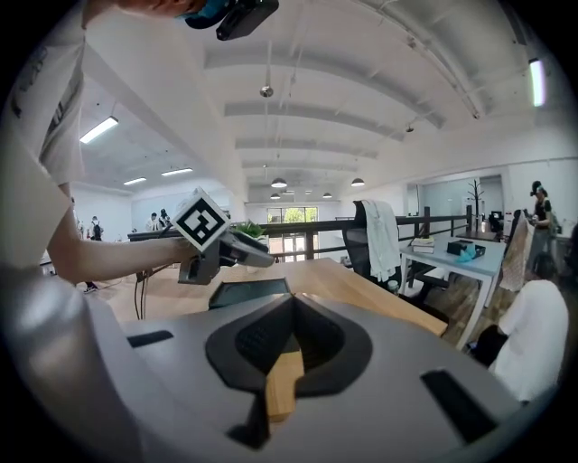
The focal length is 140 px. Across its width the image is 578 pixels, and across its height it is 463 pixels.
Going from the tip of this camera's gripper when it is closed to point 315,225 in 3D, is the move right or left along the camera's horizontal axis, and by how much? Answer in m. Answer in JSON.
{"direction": "right", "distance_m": 0.184}

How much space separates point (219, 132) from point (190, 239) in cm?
373.9

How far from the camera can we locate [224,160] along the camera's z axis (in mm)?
3142

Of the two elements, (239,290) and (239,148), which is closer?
(239,290)

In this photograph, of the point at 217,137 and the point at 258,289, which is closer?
the point at 258,289

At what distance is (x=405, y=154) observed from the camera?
3.494 m

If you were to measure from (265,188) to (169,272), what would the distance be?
646.4 cm

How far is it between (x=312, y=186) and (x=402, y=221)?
6093 millimetres

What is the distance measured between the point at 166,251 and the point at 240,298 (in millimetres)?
259

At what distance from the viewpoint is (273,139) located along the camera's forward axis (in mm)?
3963

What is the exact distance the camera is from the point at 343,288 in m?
0.513

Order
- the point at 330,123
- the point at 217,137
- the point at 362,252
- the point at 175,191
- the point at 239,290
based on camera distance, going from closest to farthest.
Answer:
the point at 239,290
the point at 362,252
the point at 217,137
the point at 330,123
the point at 175,191

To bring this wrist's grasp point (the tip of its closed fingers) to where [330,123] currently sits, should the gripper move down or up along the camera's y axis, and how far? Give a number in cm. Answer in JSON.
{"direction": "up", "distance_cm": 295.1}

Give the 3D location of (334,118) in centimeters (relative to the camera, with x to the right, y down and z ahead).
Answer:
(107.6, -281.2, 286.5)

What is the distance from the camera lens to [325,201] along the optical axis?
7.210m

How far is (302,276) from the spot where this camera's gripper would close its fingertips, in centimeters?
58.9

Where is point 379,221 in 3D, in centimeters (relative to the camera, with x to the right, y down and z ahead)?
(56.0, -4.6, 78.8)

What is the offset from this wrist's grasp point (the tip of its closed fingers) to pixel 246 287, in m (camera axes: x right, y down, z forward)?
(-0.151, 0.146, 0.318)

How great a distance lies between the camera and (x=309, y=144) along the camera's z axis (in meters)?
4.265

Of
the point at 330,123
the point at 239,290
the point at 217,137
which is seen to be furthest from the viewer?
the point at 330,123

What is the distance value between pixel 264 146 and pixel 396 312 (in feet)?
16.391

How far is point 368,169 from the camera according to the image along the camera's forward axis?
534.9cm

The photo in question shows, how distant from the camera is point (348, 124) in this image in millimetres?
2951

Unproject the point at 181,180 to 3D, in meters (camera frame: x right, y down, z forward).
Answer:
(-4.330, -1.852, 4.241)

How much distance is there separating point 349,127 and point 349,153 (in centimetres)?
138.6

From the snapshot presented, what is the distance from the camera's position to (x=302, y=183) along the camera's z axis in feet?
22.289

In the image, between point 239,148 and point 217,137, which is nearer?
point 217,137
